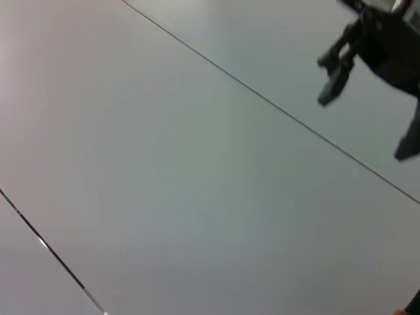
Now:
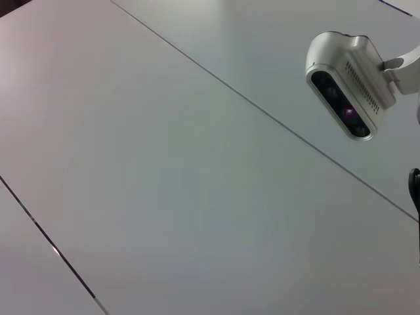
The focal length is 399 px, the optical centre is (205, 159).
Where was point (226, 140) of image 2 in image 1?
[215, 124]
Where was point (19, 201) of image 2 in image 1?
[3, 194]
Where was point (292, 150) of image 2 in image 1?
[283, 132]
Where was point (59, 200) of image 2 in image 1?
[45, 191]
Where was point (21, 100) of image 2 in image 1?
[2, 90]
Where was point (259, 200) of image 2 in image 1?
[251, 184]
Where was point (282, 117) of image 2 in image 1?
[272, 99]
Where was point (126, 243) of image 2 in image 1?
[116, 233]
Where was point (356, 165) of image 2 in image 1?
[348, 145]
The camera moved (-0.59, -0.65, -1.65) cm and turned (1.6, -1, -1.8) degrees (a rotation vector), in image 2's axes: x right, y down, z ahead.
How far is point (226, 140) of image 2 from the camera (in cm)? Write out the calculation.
Same point in image 1: (215, 124)
Lens distortion: small
Without the rotation = (215, 124) rotated by (-1.6, 1, 1.8) degrees = (223, 136)
Shift in y = 136 - 140 = -4 px, too small to triangulate
Depth by eye: about 67.2 cm
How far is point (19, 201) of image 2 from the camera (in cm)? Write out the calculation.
Same point in image 1: (3, 194)
Lens distortion: small
Without the rotation = (3, 194) rotated by (-1.6, 1, 1.8) degrees = (10, 199)
Shift in x = 10 - 19 = -9 px, too small to triangulate
Depth by eye: about 62.5 cm
